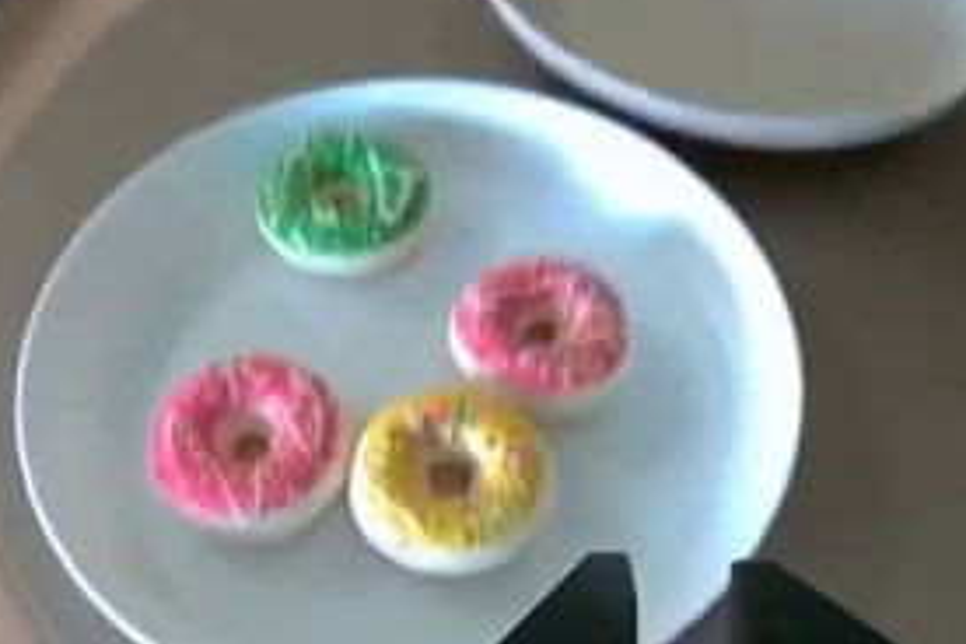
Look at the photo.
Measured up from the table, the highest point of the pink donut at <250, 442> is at 2.5 cm.
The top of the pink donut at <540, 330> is 2.3 cm above the table.
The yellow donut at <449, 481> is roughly 5.0 cm across.
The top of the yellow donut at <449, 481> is 2.4 cm above the table.
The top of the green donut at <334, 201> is 2.6 cm above the table.
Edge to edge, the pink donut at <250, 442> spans 4.7 cm.
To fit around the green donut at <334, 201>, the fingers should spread 4.8 cm.
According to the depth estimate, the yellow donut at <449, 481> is 28.6 cm from the camera.
